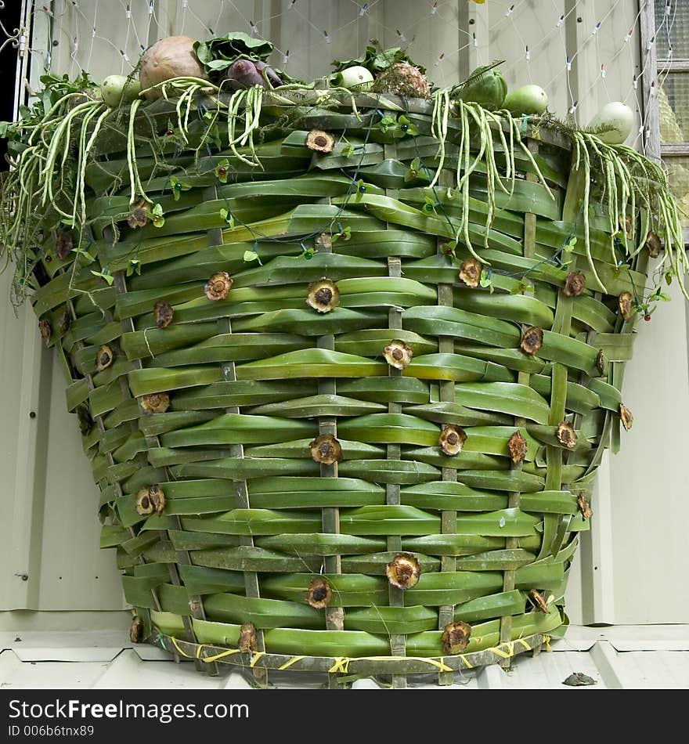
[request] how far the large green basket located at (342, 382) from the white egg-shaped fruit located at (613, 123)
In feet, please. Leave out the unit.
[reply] 4
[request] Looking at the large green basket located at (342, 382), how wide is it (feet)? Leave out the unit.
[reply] 5
